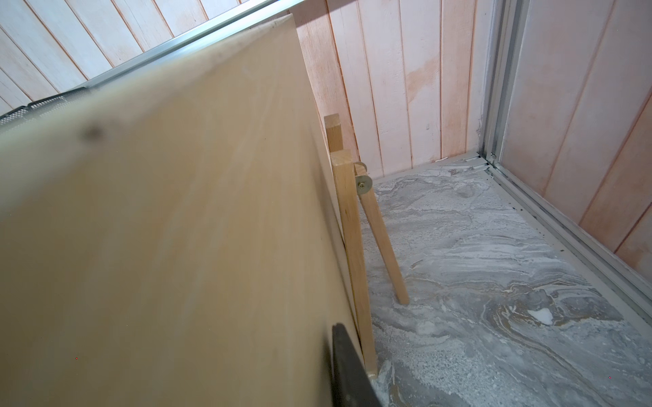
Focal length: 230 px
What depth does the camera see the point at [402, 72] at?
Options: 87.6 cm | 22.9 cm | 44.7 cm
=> 44.7 cm
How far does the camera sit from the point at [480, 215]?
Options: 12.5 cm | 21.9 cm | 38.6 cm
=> 38.6 cm
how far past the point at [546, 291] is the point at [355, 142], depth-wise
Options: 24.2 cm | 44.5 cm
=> 24.2 cm
